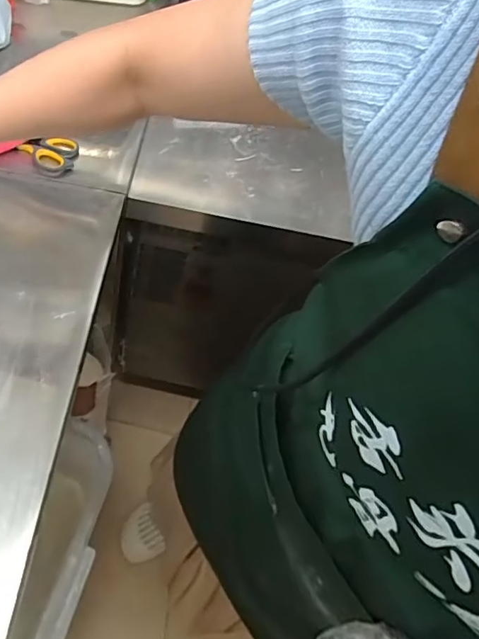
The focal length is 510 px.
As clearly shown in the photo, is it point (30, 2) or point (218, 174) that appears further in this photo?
point (30, 2)

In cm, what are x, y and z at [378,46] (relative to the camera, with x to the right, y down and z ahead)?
(5.8, -11.5, 20.9)

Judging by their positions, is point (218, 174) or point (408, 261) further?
point (218, 174)

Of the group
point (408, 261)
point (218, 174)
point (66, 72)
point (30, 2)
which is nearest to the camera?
point (408, 261)

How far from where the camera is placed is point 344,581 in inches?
18.01

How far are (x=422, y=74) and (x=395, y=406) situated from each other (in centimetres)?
16.4

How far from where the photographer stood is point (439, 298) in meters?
0.253

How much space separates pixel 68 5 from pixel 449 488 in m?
1.100

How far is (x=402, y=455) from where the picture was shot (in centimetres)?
30.9

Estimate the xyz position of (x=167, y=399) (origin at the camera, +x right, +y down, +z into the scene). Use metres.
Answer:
(-0.208, 0.192, 1.440)

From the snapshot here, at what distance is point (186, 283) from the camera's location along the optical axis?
0.927 meters

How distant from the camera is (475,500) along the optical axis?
29.2cm

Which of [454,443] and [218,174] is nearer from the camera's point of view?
[454,443]

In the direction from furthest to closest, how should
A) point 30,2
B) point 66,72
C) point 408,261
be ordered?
point 30,2 > point 66,72 > point 408,261

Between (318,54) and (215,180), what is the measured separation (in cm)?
54.8

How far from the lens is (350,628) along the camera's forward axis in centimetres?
44.8

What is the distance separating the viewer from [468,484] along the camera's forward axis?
28.9 cm

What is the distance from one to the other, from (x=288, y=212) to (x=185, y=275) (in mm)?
235

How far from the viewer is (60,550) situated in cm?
97.5

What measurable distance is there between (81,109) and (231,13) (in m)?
0.155

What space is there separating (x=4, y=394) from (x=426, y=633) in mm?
376

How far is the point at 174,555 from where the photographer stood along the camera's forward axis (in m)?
0.959

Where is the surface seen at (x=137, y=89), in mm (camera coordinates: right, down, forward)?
(-75, -172, 347)
